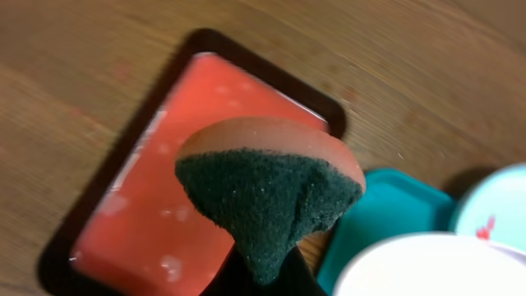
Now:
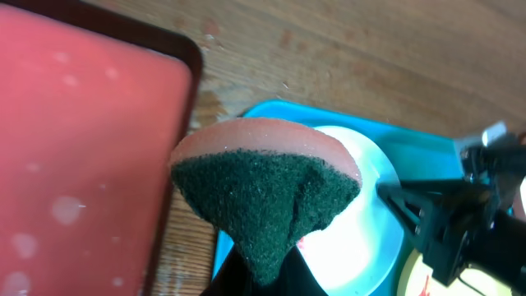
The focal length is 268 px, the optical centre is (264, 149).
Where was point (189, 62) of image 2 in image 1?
[329, 120]
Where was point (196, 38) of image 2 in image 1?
[337, 101]
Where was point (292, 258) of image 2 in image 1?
on the gripper
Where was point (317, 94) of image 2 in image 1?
[429, 172]
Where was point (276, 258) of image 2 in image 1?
on the gripper
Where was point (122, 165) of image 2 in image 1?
hidden
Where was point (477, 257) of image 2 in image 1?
moved
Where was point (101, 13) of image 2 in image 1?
[282, 73]
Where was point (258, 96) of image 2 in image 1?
[375, 161]
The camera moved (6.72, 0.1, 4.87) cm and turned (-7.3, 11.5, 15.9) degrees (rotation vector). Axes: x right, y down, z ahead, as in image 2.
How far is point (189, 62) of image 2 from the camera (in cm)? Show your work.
Match in image 1: (329, 120)
Lens distortion: small
Corrected for the turn = (329, 120) rotated by (7.3, -11.5, -15.9) degrees = (260, 77)
Parallax in x = 260 − 189 = 71 px
Pixels from centre = 260 − 264 = -4 px
Depth = (focal length × move right − pixels from centre × move ahead) ÷ parallax = (268 × 6.72 − (-4) × 4.87) ÷ 71 = (1800.96 − (-19.48)) ÷ 71 = 1820.44 ÷ 71 = 25.6 cm
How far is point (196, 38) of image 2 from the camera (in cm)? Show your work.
Match in image 1: (337, 101)
Lens distortion: small
Corrected for the turn = (337, 101) rotated by (7.3, -11.5, -15.9) degrees = (263, 56)
Parallax in x = 263 − 196 = 67 px
Pixels from centre = 263 − 264 = -1 px
Depth = (focal length × move right − pixels from centre × move ahead) ÷ parallax = (268 × 6.72 − (-1) × 4.87) ÷ 67 = (1800.96 − (-4.87)) ÷ 67 = 1805.83 ÷ 67 = 27.0 cm
